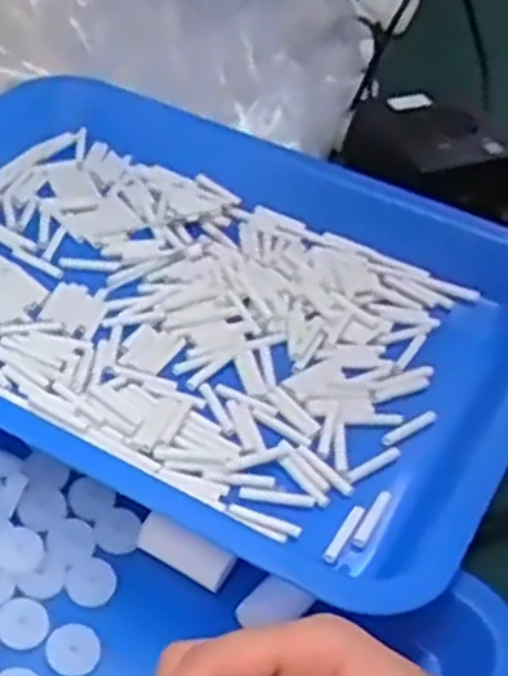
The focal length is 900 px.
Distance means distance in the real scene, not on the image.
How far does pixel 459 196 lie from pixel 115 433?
0.934 feet

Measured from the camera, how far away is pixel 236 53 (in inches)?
22.26

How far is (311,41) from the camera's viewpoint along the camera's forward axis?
603 mm

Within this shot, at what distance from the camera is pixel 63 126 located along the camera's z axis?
0.57 metres

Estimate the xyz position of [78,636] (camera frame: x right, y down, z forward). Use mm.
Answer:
(-69, 119, 342)

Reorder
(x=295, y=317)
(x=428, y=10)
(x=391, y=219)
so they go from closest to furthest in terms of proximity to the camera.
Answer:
(x=295, y=317)
(x=391, y=219)
(x=428, y=10)

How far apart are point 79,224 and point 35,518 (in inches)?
7.08

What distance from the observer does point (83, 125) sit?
0.57 m

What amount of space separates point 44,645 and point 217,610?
7.4 cm

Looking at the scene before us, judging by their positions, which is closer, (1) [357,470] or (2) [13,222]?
(1) [357,470]

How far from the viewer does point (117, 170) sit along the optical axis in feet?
1.78

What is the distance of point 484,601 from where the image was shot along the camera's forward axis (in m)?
0.36

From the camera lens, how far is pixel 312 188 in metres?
0.53

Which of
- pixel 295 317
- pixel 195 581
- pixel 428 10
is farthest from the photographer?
pixel 428 10

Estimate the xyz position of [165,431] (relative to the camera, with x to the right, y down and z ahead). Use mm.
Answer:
(-38, 40, 387)

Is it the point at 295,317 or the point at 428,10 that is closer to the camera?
the point at 295,317

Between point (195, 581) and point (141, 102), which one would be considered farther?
point (141, 102)

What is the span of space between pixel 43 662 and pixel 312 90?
1.287 ft

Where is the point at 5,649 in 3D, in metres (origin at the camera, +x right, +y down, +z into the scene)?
(-0.097, 0.122, 0.334)

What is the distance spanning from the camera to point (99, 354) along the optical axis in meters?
0.42

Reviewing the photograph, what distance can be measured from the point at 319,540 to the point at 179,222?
215mm

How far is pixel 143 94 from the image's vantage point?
22.20 inches

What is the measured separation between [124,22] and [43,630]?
370 millimetres
